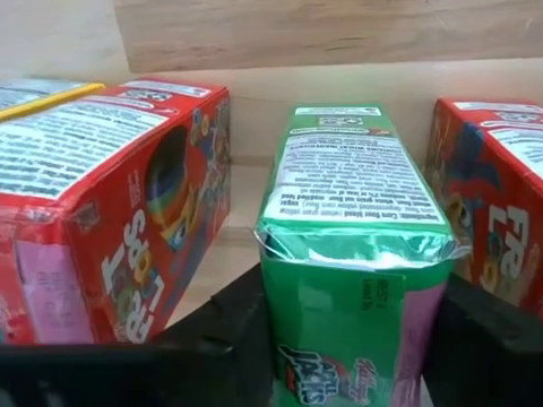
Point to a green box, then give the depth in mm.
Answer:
[352,226], 69 mm

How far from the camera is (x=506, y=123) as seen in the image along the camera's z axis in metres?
0.128

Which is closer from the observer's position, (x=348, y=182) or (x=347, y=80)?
(x=348, y=182)

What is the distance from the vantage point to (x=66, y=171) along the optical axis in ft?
0.301

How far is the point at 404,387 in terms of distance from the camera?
80 millimetres

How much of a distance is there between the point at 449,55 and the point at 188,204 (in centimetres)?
13.1

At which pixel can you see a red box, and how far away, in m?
(91, 193), 0.089 m

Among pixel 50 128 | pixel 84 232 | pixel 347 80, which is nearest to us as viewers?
pixel 84 232

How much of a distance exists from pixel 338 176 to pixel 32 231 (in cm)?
6.8

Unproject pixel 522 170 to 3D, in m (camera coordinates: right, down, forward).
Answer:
(0.067, -0.009, 0.092)

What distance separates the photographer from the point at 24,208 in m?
0.082

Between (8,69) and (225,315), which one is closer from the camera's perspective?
(225,315)

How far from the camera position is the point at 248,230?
220mm

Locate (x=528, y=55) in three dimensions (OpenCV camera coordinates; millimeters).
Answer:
(115, -66, 152)

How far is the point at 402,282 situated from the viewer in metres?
0.067

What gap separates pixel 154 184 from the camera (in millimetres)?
118

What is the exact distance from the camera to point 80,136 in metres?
0.108

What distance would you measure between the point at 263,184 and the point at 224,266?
0.064 meters

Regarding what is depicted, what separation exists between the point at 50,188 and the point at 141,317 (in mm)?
53
